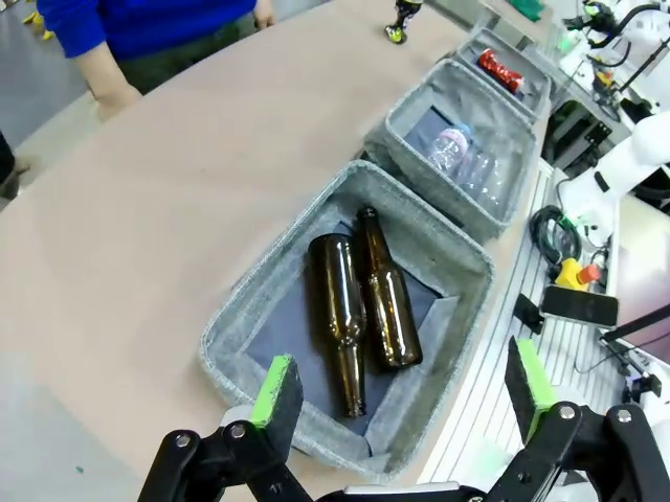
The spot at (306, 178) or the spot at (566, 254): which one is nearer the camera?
The spot at (306, 178).
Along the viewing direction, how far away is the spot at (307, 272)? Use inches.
17.1 in.
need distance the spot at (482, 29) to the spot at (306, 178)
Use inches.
26.5 in.
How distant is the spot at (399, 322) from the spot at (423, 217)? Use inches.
5.0 in.
